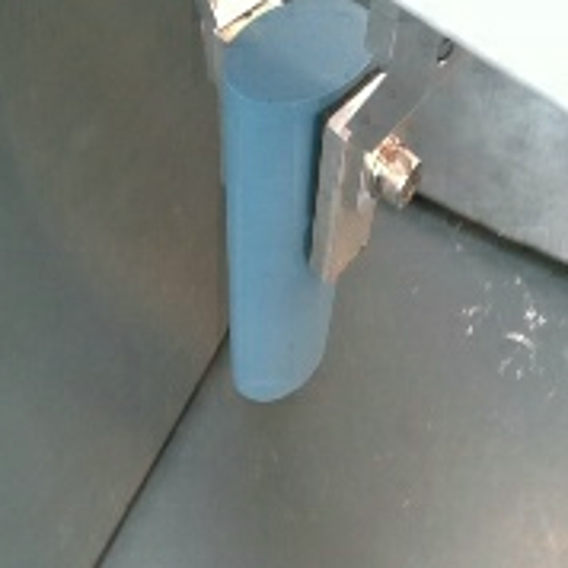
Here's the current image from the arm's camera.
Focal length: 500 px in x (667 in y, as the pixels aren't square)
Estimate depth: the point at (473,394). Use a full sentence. The distance between the lens and the point at (473,394) is 0.244 metres.
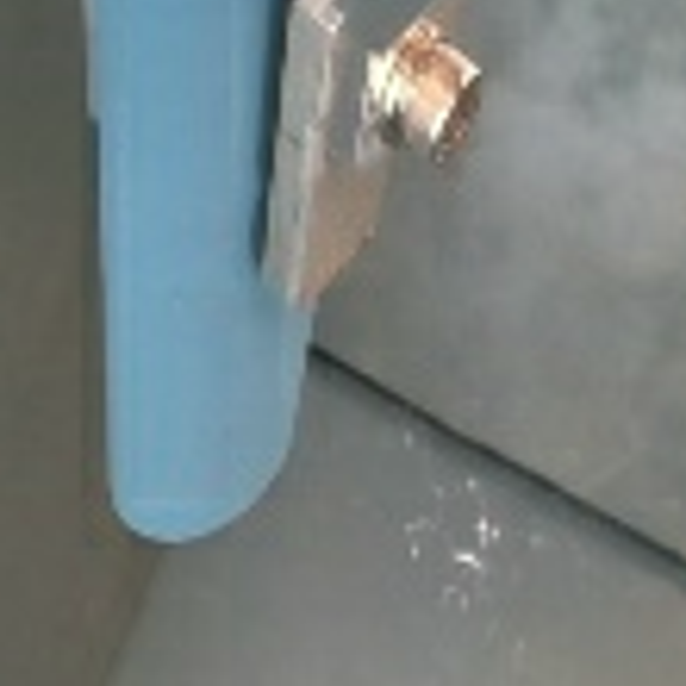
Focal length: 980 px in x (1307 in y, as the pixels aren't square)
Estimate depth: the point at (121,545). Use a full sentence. The distance between the lens and the point at (121,545) is 0.419 metres.
